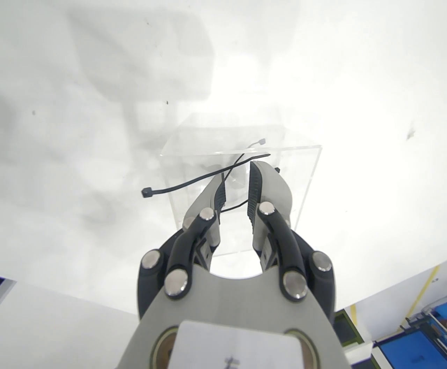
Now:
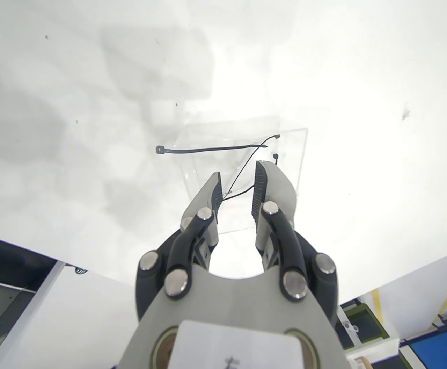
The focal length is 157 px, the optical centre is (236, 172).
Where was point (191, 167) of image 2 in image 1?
[180, 179]
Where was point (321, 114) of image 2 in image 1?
[328, 128]
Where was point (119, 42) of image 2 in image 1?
[98, 21]
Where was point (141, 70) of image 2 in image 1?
[125, 58]
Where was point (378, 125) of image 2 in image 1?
[382, 143]
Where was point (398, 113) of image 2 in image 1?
[403, 132]
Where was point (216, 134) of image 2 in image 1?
[212, 141]
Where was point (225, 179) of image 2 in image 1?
hidden
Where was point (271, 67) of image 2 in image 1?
[281, 71]
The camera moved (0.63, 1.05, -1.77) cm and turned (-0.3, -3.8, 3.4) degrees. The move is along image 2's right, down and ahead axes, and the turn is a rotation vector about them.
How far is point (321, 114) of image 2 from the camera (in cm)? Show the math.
Match in image 1: (328, 128)
Lens distortion: small
With the camera's turn undone = (328, 128) rotated by (0.3, 3.8, -3.4) degrees = (340, 119)
Disparity in x = 340 - 321 = 19 px
Pixels from centre = 340 - 236 = 104 px
Depth = (focal length * move right - pixels from centre * move ahead) / disparity = (157 * 0.63 - 104 * (-1.77)) / 19 = (98.91 - (-184.08)) / 19 = 282.99 / 19 = 14.9 cm
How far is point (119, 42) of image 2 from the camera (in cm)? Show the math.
Match in image 1: (98, 21)
Lens distortion: small
With the camera's turn undone = (98, 21) rotated by (0.3, 3.8, -3.4) degrees = (107, 36)
Disparity in x = 107 - 119 = -12 px
Pixels from centre = 107 - 236 = -129 px
Depth = (focal length * move right - pixels from centre * move ahead) / disparity = (157 * 0.63 - (-129) * (-1.77)) / (-12) = (98.91 - 228.33) / (-12) = -129.42 / (-12) = 10.8 cm
